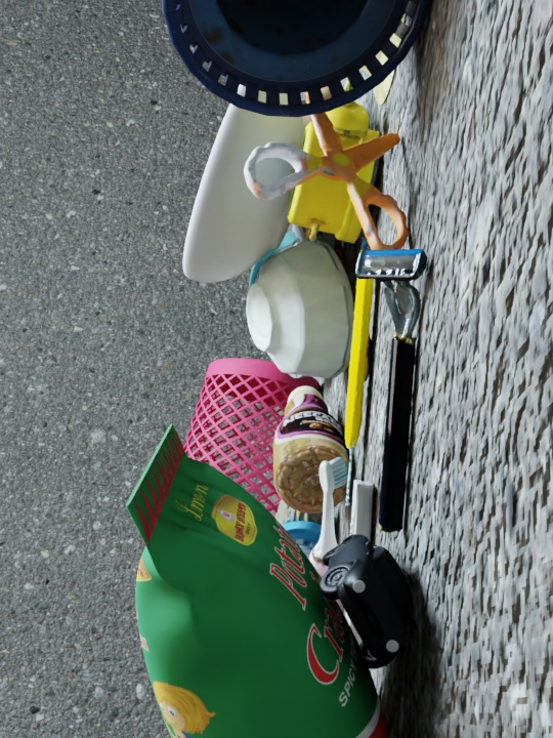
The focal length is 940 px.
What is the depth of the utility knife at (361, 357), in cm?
65.0
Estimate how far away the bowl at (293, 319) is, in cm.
77.5
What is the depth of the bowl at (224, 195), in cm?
75.9
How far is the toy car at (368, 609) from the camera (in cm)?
44.7
